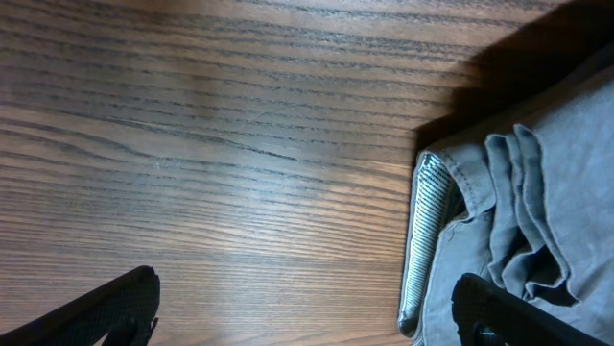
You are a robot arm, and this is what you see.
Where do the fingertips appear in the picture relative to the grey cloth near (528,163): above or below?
Below.

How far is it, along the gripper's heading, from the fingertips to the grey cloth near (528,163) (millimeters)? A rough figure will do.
Around 37 millimetres.

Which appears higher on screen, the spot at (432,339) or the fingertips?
The fingertips.

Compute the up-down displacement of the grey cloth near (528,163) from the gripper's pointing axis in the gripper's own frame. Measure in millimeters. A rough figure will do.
Up: 24 millimetres.

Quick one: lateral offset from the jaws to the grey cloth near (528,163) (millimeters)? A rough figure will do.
Right: 84 millimetres.

